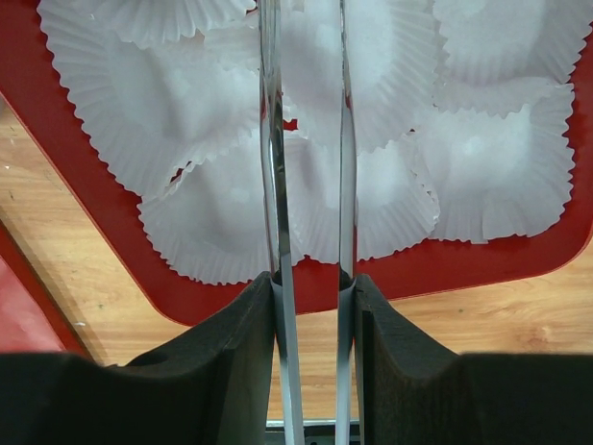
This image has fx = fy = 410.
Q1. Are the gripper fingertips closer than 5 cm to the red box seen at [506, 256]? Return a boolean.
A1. False

